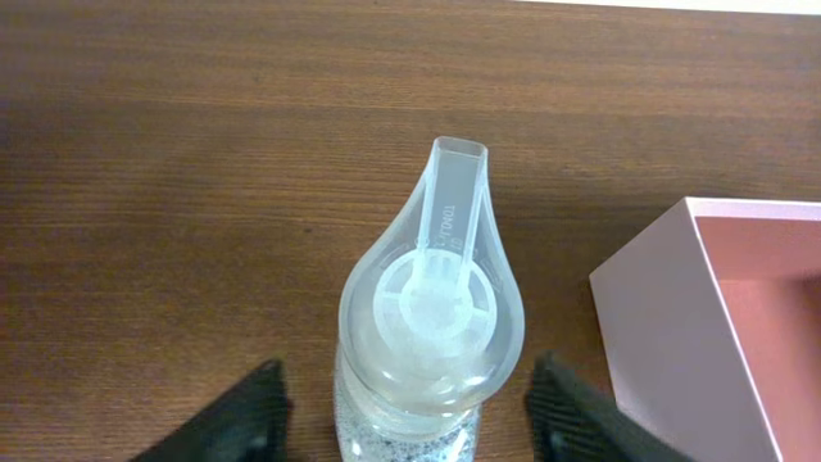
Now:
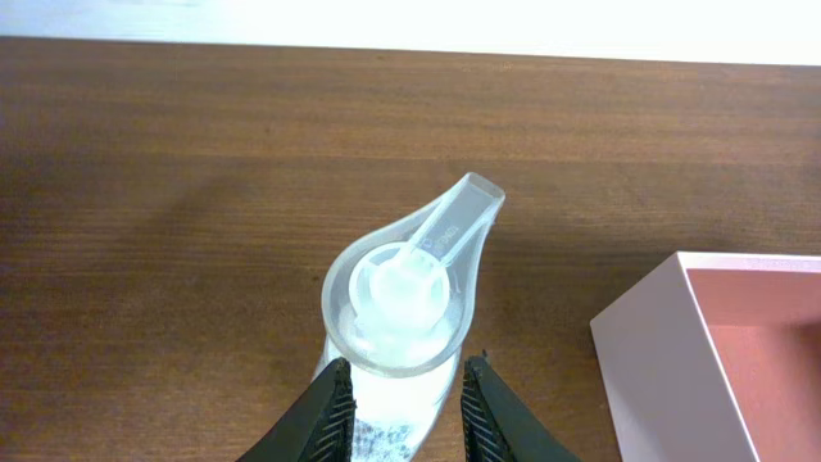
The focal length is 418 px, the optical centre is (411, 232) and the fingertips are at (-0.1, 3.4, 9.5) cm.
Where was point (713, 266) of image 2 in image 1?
[724, 213]
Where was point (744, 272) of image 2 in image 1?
[754, 221]
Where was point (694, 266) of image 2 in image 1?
[703, 213]
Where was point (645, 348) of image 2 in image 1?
[648, 300]
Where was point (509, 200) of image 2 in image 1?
[509, 153]
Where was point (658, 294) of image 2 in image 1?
[665, 245]
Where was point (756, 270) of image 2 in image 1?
[767, 218]
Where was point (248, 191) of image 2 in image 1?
[237, 142]
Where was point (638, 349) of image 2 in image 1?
[639, 301]
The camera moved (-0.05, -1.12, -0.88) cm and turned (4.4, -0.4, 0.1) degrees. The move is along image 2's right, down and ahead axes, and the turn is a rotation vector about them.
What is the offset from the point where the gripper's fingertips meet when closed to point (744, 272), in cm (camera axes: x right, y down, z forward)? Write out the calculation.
Same point in image 1: (754, 221)
Lens distortion: small, but the point shifts too little to triangulate reliably
Estimated depth ~ 20.3 cm
Right of the camera ~ 16.4 cm
Down from the camera ~ 2.0 cm
From the fingertips = (right, down, depth) - fingertips = (16.4, 2.0, 20.3) - (-0.1, 3.4, 9.5) = (16.5, -1.4, 10.8) cm
Between the fingers? no
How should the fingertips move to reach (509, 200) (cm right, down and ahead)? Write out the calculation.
Same point in image 1: (509, 153)
Lens distortion: small, but the point shifts too little to triangulate reliably
Estimated depth ~ 32.4 cm
Right of the camera = (x - centre x) * depth / focal length = (509 - 411) * 32.4 / 418 = 7.6 cm
Down from the camera = (y - centre y) * depth / focal length = (200 - 232) * 32.4 / 418 = -2.5 cm
From the fingertips = (right, down, depth) - fingertips = (7.6, -2.5, 32.4) - (-0.1, 3.4, 9.5) = (7.7, -5.9, 22.9) cm
Between the fingers? no
